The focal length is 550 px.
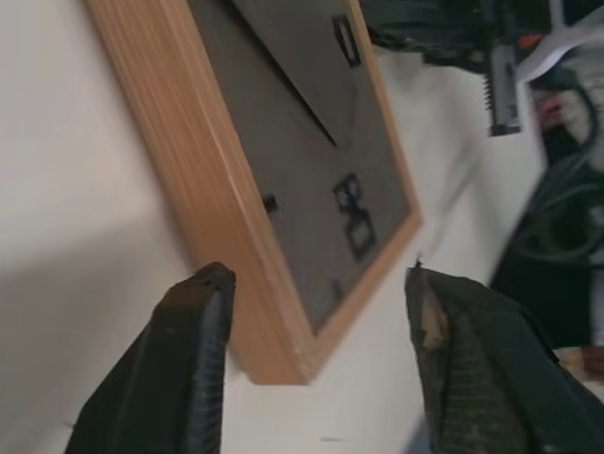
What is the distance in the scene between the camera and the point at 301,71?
17.0 cm

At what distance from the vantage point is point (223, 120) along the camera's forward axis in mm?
135

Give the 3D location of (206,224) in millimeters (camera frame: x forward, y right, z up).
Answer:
(143, -25, 1)

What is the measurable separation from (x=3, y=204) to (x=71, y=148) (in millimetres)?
23

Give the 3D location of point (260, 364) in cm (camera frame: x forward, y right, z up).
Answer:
(15.5, -1.2, -3.9)

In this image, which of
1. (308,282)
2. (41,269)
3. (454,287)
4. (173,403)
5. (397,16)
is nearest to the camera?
(173,403)

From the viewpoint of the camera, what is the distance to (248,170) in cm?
14.0

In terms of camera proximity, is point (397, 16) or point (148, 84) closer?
point (148, 84)

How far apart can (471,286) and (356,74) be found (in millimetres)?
142

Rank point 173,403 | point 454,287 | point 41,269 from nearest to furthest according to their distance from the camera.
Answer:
1. point 173,403
2. point 454,287
3. point 41,269

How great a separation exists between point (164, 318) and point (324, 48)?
138 mm

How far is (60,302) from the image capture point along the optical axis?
118 millimetres

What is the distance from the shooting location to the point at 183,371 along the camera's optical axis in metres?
0.067

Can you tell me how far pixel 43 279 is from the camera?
0.116 metres

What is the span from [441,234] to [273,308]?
8.50 inches

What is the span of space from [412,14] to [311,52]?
10.2 centimetres

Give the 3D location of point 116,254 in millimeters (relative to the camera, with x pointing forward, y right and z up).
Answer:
(133, -46, -7)

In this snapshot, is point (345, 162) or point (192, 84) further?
point (345, 162)

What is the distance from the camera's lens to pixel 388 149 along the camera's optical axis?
228mm

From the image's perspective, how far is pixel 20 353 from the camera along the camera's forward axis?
109 mm

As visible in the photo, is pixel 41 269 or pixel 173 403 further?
pixel 41 269

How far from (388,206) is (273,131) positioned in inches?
3.16

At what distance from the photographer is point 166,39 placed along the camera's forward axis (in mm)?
126
